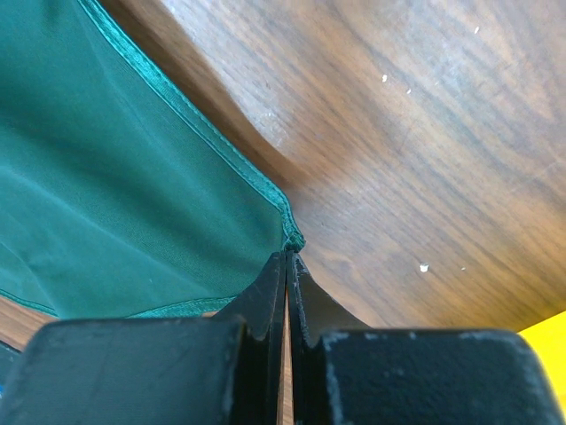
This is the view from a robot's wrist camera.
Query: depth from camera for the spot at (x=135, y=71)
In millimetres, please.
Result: 159
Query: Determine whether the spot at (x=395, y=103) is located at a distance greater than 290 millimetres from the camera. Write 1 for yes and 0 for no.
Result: 0
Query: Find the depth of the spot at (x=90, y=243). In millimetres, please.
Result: 216
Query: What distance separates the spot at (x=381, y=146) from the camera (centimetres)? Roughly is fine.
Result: 16
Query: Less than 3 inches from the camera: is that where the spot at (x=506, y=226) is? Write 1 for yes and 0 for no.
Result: 0
